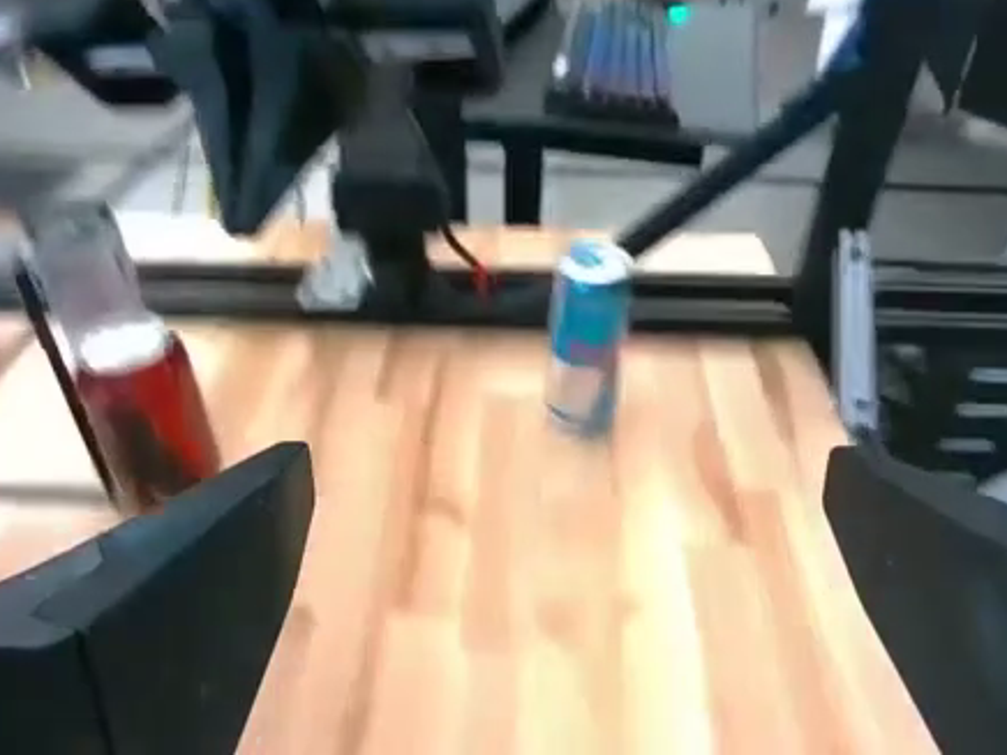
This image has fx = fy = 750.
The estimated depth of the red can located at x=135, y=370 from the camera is 42.7 centimeters.
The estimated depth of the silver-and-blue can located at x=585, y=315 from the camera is 49.3 centimeters.
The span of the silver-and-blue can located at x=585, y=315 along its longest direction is 14.0 centimeters.
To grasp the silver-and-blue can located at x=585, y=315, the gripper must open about 4.8 centimeters.
